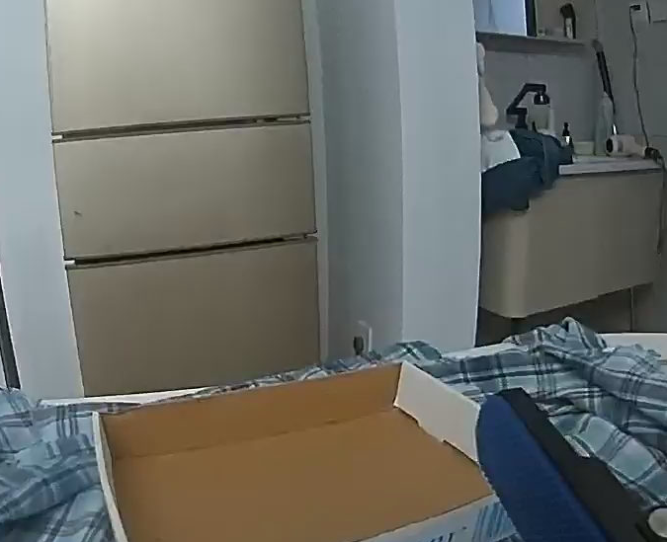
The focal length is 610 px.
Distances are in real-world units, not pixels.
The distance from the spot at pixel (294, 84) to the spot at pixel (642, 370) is ninety-five centimetres.
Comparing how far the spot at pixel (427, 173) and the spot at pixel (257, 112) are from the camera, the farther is the spot at pixel (427, 173).
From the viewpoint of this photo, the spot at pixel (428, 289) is one hundred fifty-three centimetres away.
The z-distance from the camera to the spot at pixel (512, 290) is one hundred sixty-seven centimetres.
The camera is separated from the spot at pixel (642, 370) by forty-three centimetres.
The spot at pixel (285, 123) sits one hundred twenty-one centimetres from the camera.
